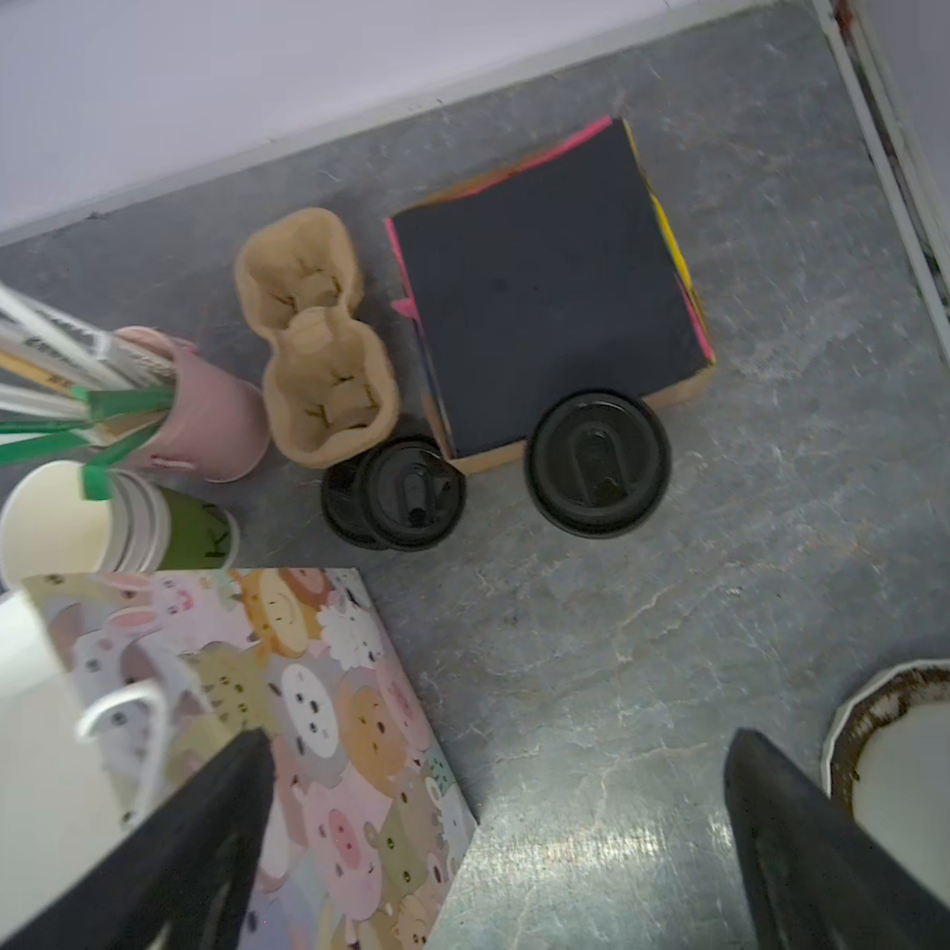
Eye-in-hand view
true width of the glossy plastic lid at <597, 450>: 8.4 centimeters.
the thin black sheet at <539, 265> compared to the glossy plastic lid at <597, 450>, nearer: The glossy plastic lid.
